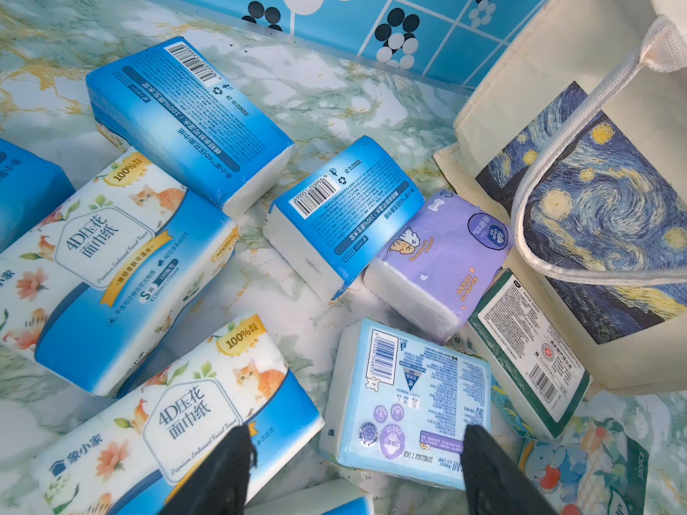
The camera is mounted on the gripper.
Question: Going by the picture, should the floral pack located at (176,429) be shifted right or left to make it more off-centre?
Answer: left

Question: When pixel columns are numbered from the left, which object has the smaller column index, the pale blue pack located at (416,398) or the floral pack located at (176,429)?
Answer: the floral pack

Question: If the pale blue pack located at (416,398) were removed, would the number of items to the right of the gripper, from the camera's view, go down?
Answer: yes

